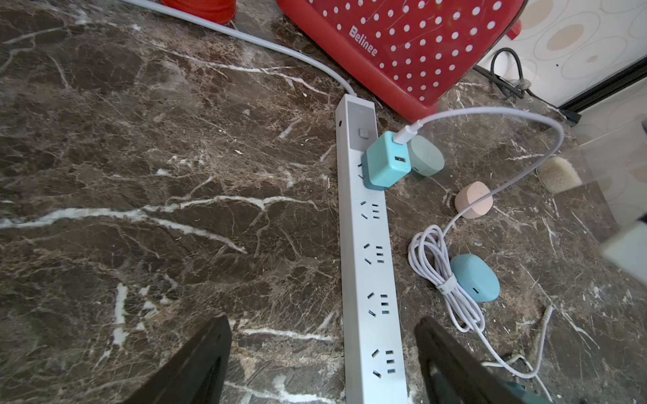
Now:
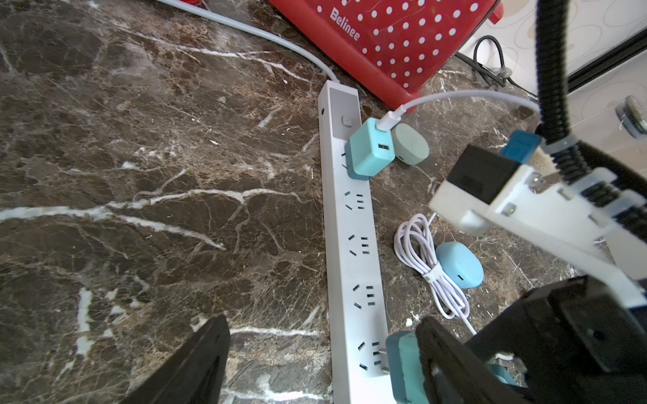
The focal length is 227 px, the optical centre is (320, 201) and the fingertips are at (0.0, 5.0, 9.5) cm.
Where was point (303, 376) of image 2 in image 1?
[317, 380]
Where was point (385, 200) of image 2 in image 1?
[399, 210]
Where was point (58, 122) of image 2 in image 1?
[104, 132]
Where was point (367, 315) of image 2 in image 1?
[381, 323]
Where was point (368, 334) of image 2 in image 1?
[381, 342]
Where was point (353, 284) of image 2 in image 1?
[367, 292]
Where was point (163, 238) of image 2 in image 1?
[191, 240]
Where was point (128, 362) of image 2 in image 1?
[157, 354]
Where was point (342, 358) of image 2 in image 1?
[356, 363]
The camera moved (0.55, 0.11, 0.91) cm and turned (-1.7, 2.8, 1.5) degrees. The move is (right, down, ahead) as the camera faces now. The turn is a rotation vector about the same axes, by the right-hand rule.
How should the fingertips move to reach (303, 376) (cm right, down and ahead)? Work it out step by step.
Same point in image 1: (317, 380)
Lens distortion: small
Without the rotation = (317, 380) rotated by (1.7, -2.8, -1.5) degrees = (311, 370)
Disparity in x = 311 − 303 = 8 px, too small to triangulate
Depth ≈ 18.9 cm
Right of the camera ≈ -1.5 cm
Down from the camera ≈ 13.7 cm
Offset = (right, down, depth) − fingertips = (-1.5, 13.7, 18.9) − (0.0, 5.0, 9.5) = (-1.5, 8.7, 9.4) cm
Is that point where the fingertips would close? no
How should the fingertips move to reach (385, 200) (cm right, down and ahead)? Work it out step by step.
Same point in image 1: (399, 210)
Lens distortion: small
Without the rotation = (399, 210) rotated by (1.7, -2.8, -1.5) degrees = (387, 201)
Disparity in x = 387 − 385 = 2 px, too small to triangulate
Depth ≈ 28.7 cm
Right of the camera = (x − centre x) × depth / focal length = (385 − 320) × 28.7 / 227 = 8.2 cm
Down from the camera = (y − centre y) × depth / focal length = (200 − 201) × 28.7 / 227 = -0.1 cm
Offset = (right, down, depth) − fingertips = (8.2, -0.1, 28.7) − (0.0, 5.0, 9.5) = (8.2, -5.1, 19.2) cm
Is that point where the fingertips would close? no
